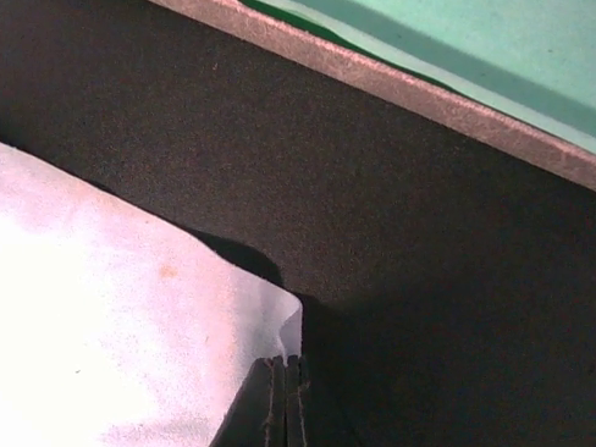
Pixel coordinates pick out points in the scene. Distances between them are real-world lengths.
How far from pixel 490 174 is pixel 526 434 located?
5.0cm

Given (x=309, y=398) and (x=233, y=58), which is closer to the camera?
(x=309, y=398)

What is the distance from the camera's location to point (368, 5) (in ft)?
0.316

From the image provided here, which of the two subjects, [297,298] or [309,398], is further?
[297,298]

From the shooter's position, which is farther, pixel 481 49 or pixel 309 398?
pixel 481 49

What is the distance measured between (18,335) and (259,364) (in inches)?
2.58

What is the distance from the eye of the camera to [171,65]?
0.349 feet

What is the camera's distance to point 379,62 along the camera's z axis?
82 millimetres

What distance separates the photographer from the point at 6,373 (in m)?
0.112

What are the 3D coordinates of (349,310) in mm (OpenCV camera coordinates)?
(10, 18, 99)

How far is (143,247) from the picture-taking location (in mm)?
107

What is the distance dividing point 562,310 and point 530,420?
0.022 meters

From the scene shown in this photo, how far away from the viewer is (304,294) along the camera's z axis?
0.100 metres

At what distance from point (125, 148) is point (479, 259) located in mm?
80

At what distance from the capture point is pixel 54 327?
0.360 feet

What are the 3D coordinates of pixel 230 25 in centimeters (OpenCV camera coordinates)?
(-1.4, -4.1, 9.6)

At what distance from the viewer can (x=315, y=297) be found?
100mm

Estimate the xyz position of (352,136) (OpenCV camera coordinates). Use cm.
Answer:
(1.1, -1.8, 9.9)

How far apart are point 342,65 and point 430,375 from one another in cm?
6.2

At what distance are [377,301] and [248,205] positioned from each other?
0.110 feet

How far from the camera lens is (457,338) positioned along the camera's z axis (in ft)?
0.311
